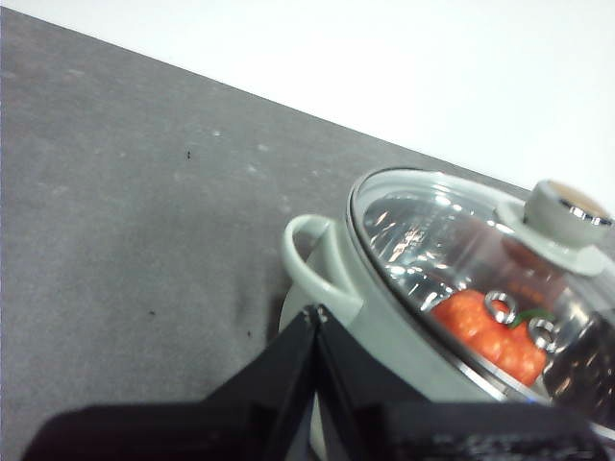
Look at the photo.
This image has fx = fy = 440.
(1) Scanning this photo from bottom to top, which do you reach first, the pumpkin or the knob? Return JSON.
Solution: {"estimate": "the pumpkin"}
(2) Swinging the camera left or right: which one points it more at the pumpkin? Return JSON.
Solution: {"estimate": "right"}
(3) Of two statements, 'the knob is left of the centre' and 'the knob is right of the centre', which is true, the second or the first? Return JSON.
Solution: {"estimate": "the second"}
